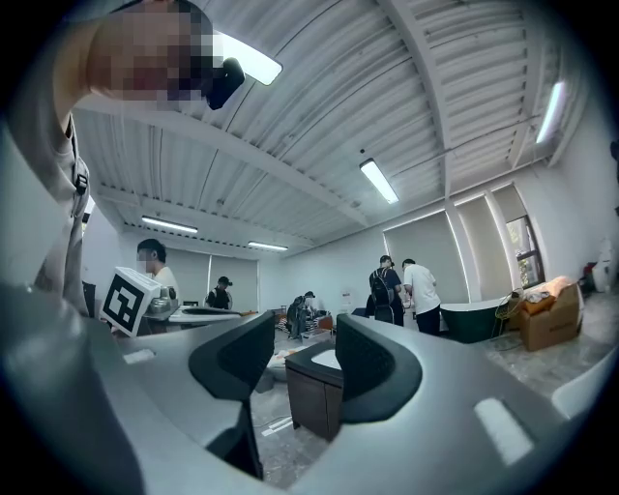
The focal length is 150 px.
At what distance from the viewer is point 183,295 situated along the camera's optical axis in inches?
135.37

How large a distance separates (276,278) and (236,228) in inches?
113.31

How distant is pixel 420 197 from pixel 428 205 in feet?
1.136

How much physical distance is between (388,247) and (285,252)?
3587 mm

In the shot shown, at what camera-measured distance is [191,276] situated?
3.727 meters

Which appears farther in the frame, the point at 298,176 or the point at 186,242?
the point at 186,242

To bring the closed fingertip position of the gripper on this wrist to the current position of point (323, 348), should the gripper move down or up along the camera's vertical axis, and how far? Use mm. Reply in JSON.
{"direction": "down", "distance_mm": 861}

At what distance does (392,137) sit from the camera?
1.409m

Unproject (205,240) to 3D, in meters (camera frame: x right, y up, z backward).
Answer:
(-3.282, 0.130, -4.110)

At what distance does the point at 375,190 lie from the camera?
2.451 meters

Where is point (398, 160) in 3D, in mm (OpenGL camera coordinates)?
(1303, 1218, -1747)

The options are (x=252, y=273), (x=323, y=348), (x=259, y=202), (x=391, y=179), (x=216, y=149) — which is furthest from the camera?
(x=252, y=273)

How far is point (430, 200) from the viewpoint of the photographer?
2451 mm

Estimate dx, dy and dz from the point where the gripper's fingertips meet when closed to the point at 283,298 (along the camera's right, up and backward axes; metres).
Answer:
(-0.955, -2.048, -5.356)

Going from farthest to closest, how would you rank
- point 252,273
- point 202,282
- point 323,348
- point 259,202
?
point 252,273 > point 202,282 > point 259,202 > point 323,348

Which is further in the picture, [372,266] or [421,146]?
[372,266]

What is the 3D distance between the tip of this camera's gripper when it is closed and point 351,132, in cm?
189.2

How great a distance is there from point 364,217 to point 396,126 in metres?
2.212

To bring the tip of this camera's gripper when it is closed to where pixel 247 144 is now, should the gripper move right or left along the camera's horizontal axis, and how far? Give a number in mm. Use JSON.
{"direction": "left", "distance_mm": 680}

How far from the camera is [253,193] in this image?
228.3cm

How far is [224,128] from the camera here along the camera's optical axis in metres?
1.172

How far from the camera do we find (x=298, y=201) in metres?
2.633

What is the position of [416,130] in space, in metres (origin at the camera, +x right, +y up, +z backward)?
(1.295, 1.376, -1.251)

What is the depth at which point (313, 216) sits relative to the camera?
3221 mm

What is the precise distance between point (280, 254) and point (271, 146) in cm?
449.8

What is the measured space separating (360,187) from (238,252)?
4334 millimetres

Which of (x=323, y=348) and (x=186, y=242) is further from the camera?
(x=186, y=242)
